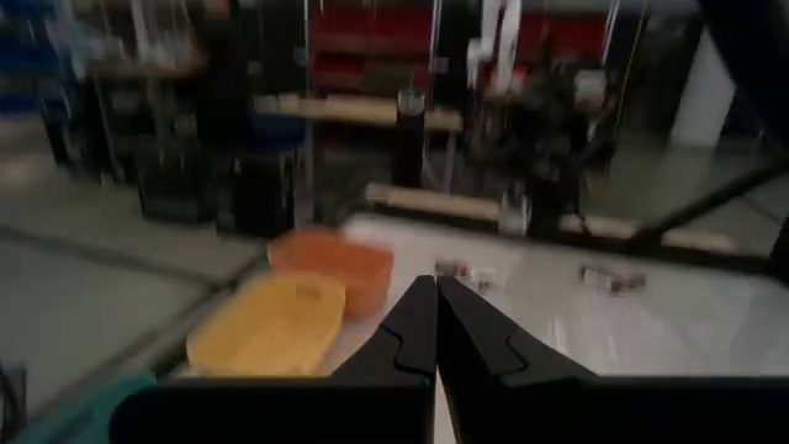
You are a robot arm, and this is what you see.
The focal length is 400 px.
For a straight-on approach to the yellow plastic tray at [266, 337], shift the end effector 0.16 metres left and 0.21 metres down.
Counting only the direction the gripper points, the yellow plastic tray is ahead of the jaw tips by 0.28 metres.
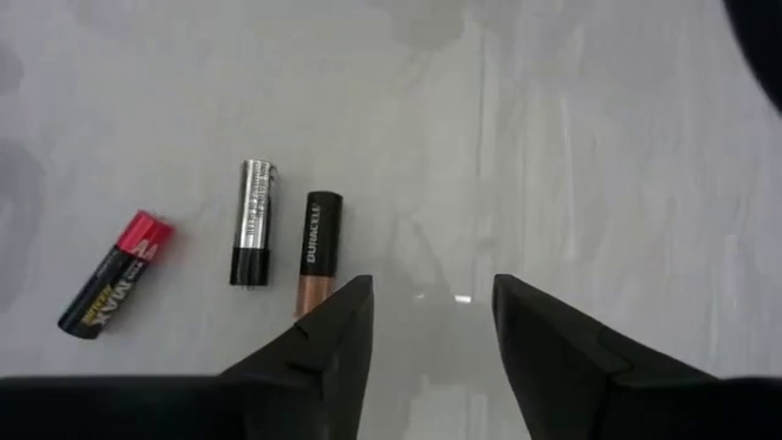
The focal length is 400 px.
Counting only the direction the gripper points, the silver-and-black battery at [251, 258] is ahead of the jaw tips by 0.04 metres.
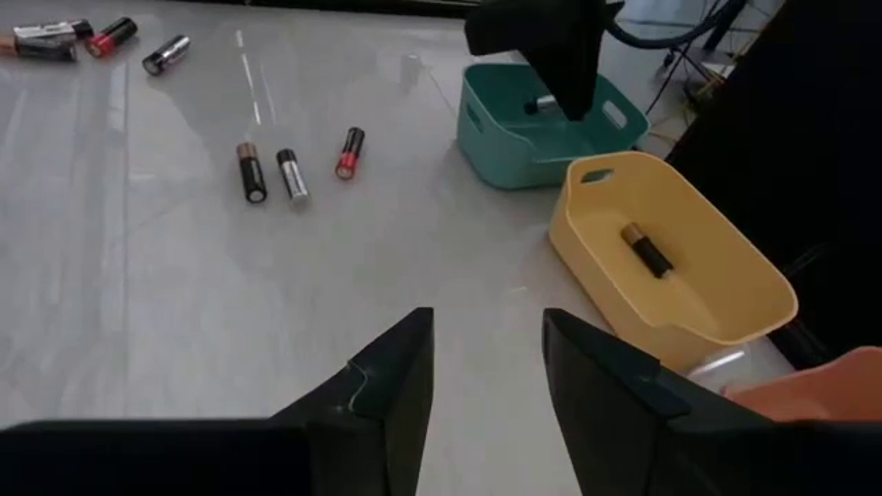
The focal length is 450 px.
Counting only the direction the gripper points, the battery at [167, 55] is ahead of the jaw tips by 0.30 metres.
